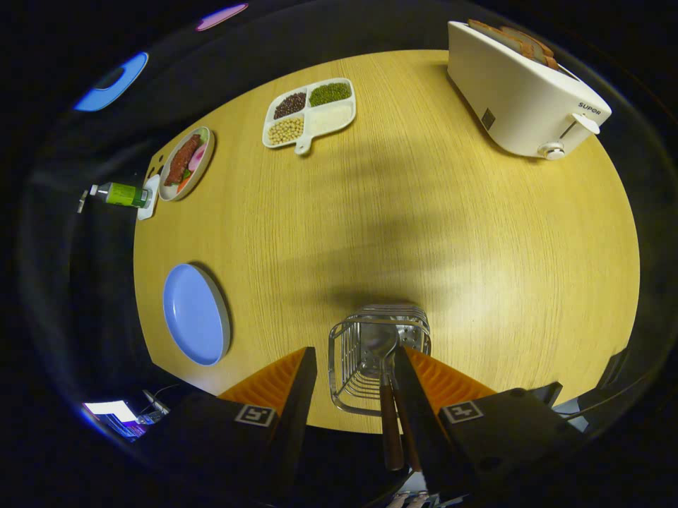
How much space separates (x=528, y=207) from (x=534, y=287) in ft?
0.33

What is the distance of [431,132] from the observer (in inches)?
9.02

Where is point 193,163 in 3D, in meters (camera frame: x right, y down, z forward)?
(-0.319, -0.228, 0.395)

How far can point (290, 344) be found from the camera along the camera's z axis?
28.7 centimetres

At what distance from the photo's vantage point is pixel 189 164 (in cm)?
40.1

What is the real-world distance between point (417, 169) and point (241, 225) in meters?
0.26

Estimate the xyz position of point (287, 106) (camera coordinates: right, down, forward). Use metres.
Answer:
(-0.093, -0.289, 0.313)

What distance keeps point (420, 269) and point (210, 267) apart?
33.0 cm

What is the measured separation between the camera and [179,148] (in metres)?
0.42

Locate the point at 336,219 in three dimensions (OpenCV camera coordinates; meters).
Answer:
(-0.003, -0.048, 0.272)

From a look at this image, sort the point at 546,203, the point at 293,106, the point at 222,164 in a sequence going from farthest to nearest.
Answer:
the point at 222,164, the point at 293,106, the point at 546,203

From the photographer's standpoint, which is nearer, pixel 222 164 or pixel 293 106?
pixel 293 106

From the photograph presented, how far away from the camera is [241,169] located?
34.8cm

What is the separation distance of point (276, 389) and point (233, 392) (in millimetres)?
21

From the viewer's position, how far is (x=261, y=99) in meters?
0.36

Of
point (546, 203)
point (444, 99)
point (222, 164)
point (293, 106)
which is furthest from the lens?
point (222, 164)

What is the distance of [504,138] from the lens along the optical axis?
161mm

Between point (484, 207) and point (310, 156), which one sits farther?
point (310, 156)

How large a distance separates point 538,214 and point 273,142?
37.2 cm

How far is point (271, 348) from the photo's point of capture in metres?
0.30

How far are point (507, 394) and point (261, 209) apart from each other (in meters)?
0.35

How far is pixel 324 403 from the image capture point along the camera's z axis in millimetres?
267
